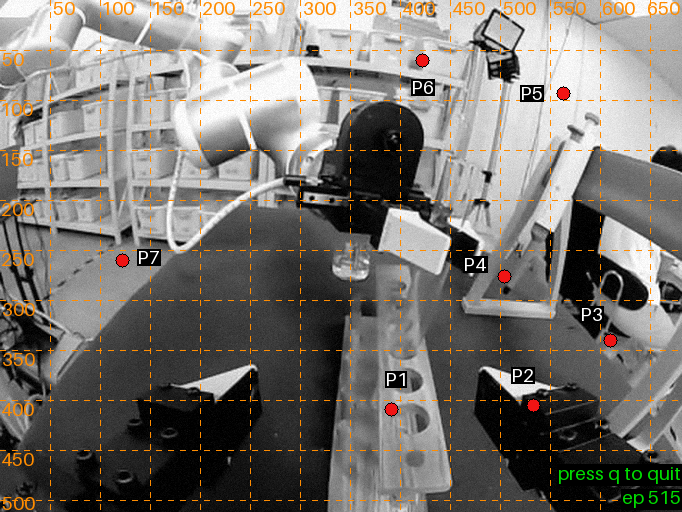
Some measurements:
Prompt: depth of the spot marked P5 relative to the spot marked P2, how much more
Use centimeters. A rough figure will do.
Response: around 182 centimetres

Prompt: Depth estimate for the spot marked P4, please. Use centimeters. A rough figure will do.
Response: around 53 centimetres

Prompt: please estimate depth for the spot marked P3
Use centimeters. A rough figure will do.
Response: around 95 centimetres

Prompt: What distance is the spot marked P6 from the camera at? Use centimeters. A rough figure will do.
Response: around 154 centimetres

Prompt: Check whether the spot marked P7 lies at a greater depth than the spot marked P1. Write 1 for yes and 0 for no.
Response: 1

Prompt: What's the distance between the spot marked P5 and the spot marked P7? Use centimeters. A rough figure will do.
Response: around 388 centimetres

